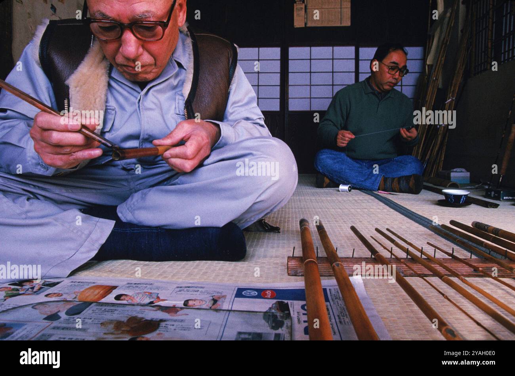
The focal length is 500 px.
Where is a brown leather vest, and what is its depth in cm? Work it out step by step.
Location: (204, 77)
Endpoints: (39, 49), (232, 77)
Apparent size = √((232 - 39)² + (77 - 49)²) = 195 px
Physical size ≈ 49.0 cm
Distance from the camera = focal length · physical size / apparent size = 500 · 49.0 / 195 = 125.6 cm
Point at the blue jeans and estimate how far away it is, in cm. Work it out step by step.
Location: (364, 168)
Endpoints: (314, 167), (422, 170)
Apparent size = √((422 - 314)² + (170 - 167)²) = 108 px
Physical size ≈ 57.9 cm
Distance from the camera = focal length · physical size / apparent size = 500 · 57.9 / 108 = 268.1 cm
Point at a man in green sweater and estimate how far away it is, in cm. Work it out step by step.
Location: (371, 131)
Endpoints: (360, 188), (388, 43)
Apparent size = √((388 - 360)² + (188 - 43)²) = 148 px
Physical size ≈ 81.6 cm
Distance from the camera = focal length · physical size / apparent size = 500 · 81.6 / 148 = 275.7 cm
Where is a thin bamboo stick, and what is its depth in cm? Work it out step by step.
Location: (437, 290)
Endpoints: (371, 236), (500, 339)
Apparent size = √((500 - 371)² + (339 - 236)²) = 165 px
Physical size ≈ 27.4 cm
Distance from the camera = focal length · physical size / apparent size = 500 · 27.4 / 165 = 83.0 cm
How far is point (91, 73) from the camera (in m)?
1.16
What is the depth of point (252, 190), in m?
1.16
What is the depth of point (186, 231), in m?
1.15
